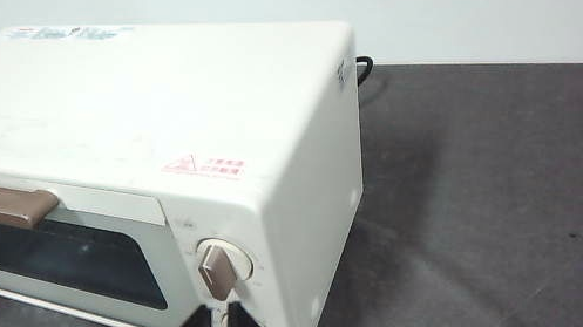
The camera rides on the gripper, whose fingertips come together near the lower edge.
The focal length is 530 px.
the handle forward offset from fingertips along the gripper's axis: 8.0 in
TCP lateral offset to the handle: 5.0 in left
